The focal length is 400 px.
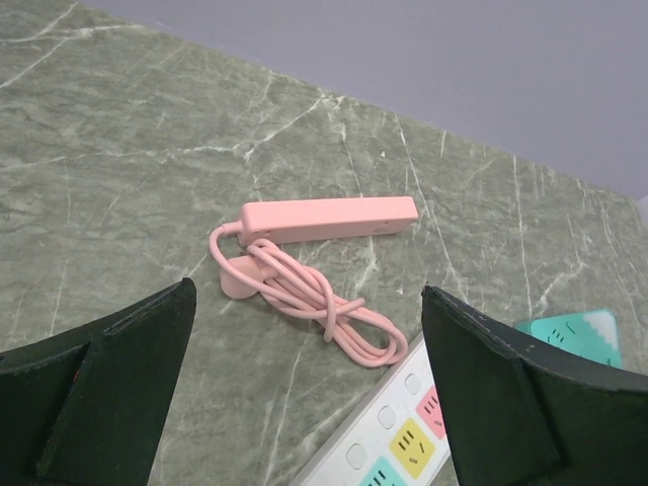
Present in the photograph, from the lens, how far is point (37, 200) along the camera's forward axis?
32.3cm

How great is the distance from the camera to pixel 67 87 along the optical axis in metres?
0.383

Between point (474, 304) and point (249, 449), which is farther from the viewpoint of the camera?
point (474, 304)

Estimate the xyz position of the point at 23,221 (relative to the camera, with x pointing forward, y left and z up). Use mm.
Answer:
(311, 237, 19)

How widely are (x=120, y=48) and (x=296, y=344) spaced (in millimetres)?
373

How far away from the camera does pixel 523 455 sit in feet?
0.242

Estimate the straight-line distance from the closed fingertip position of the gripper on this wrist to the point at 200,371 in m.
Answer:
0.206

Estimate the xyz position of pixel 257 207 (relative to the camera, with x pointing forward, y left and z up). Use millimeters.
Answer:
(358, 59, 35)

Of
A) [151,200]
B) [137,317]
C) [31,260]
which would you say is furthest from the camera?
[151,200]

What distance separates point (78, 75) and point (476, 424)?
464mm

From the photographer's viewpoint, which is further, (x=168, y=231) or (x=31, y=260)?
(x=168, y=231)

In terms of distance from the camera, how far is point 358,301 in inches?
13.96

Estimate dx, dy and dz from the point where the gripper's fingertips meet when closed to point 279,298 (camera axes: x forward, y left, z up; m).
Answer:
(0.187, 0.030, -0.027)

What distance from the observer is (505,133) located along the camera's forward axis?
637mm

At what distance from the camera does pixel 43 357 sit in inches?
3.07

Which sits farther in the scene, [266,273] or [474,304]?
[474,304]

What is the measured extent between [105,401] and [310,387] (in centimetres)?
27.3

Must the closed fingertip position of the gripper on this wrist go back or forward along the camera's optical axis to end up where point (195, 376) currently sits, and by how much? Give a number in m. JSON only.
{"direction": "forward", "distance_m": 0.162}

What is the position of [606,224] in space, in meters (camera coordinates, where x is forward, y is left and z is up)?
(0.702, -0.509, 0.038)

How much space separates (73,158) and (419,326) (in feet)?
1.226

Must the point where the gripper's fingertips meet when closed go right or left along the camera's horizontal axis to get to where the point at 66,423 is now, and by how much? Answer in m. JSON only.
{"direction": "left", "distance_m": 0.044}

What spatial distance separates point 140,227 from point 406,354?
0.882 ft

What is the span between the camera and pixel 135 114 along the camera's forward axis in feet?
1.314

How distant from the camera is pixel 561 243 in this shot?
2.004 ft

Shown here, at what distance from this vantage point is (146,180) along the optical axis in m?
0.372

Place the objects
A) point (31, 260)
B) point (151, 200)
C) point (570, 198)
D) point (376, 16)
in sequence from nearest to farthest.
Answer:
point (31, 260) < point (151, 200) < point (376, 16) < point (570, 198)

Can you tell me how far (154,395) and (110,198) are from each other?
0.285 meters
